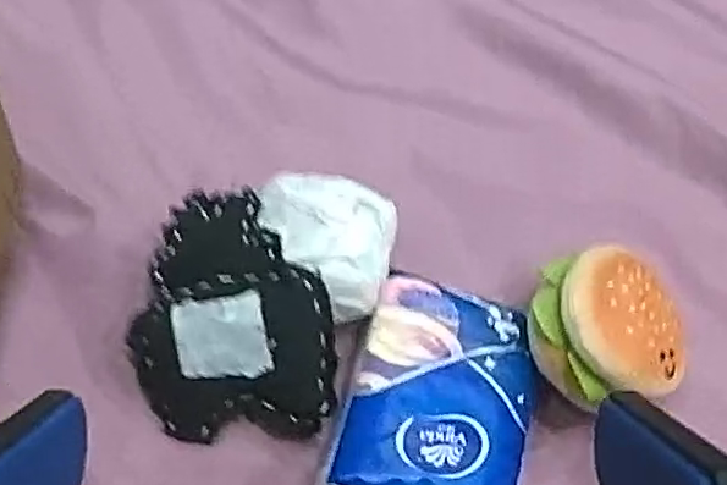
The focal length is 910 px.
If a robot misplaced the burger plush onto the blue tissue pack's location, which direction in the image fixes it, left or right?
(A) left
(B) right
B
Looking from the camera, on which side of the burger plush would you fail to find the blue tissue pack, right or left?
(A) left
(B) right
B
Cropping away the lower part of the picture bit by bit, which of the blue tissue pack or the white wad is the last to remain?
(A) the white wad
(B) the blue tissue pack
A
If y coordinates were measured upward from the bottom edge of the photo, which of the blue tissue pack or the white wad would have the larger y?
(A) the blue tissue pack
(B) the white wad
B
